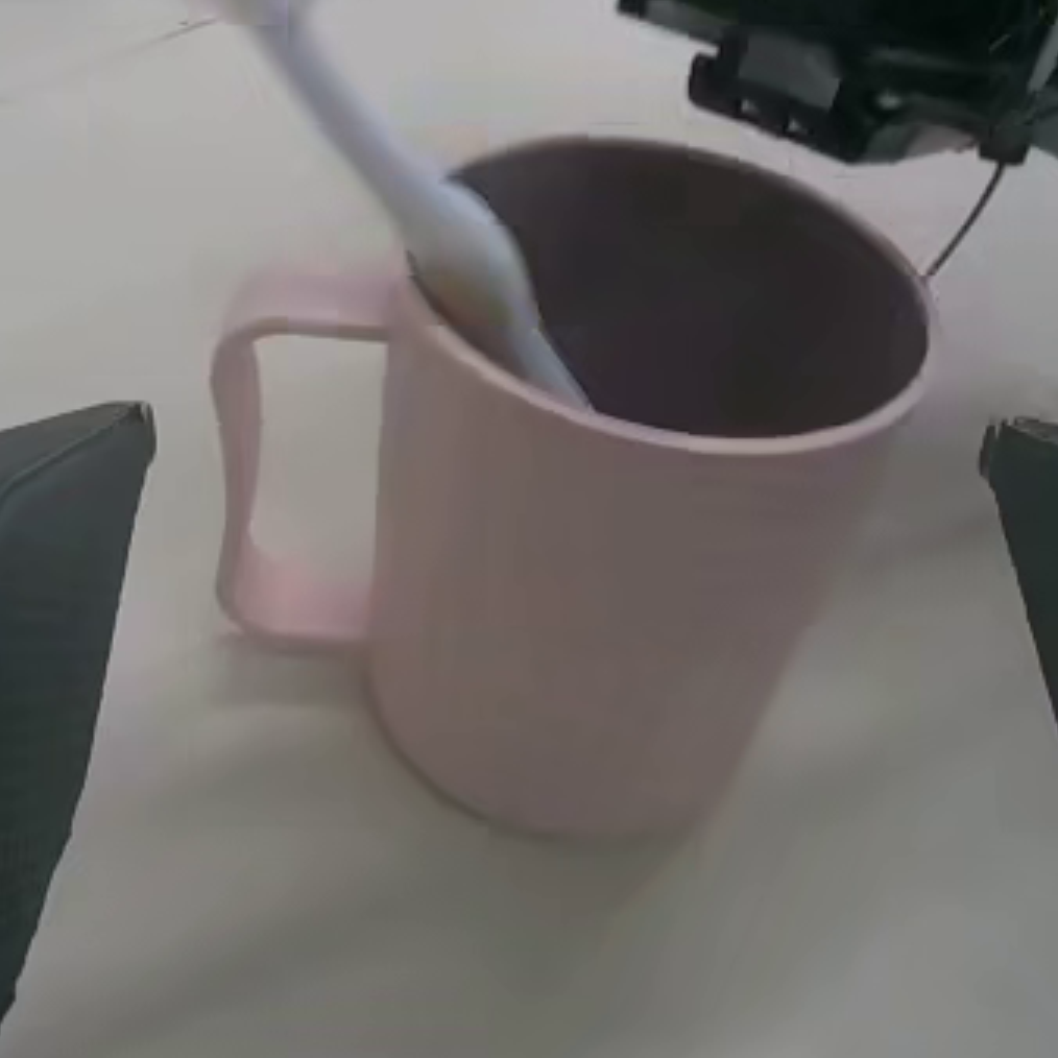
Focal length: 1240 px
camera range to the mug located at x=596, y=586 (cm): 17
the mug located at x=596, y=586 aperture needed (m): 0.10
